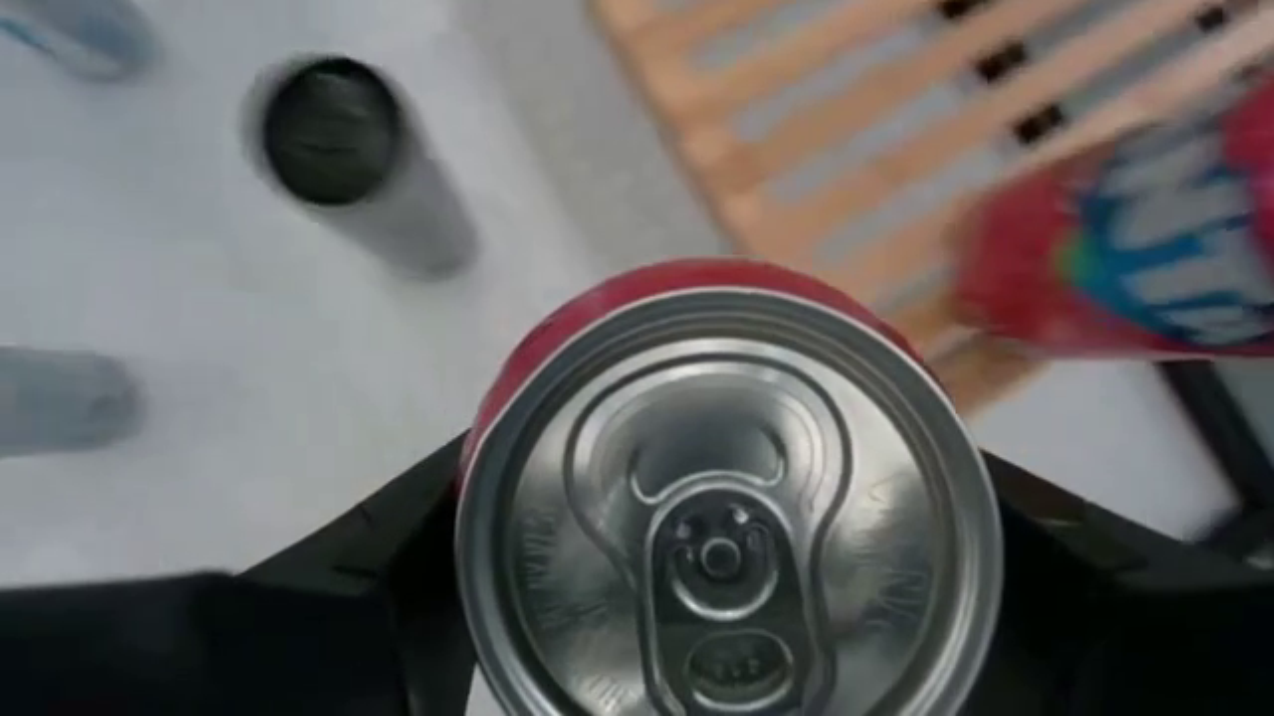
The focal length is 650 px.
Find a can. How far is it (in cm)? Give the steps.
Location: (731, 559)
Edge pixels: (462, 487), (990, 487)
Size in the image = 990 - 462 = 528 px
Real size ≈ 5.7 cm
Depth = focal length · real size / size in the image = 650 · 5.7 / 528 = 7.0 cm
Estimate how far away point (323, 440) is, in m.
0.37
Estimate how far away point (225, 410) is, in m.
0.36
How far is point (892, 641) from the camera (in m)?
0.07
